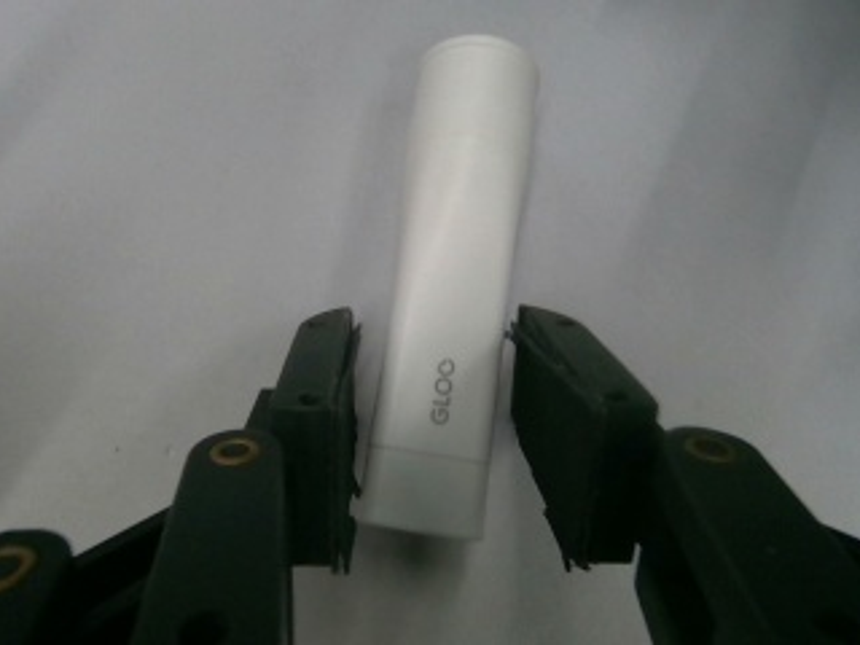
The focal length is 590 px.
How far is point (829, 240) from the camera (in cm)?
12.4
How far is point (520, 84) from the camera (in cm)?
10.9
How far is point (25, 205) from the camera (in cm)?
12.3
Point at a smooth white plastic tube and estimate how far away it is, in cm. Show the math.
Location: (471, 135)
Edge pixels: (420, 530), (482, 37)
Size in pixels = sqrt((482 - 420)^2 + (530 - 37)^2) = 497 px
Real size ≈ 8.8 cm
Distance from the camera = focal length * real size / size in pixels = 590 * 8.8 / 497 = 10.4 cm
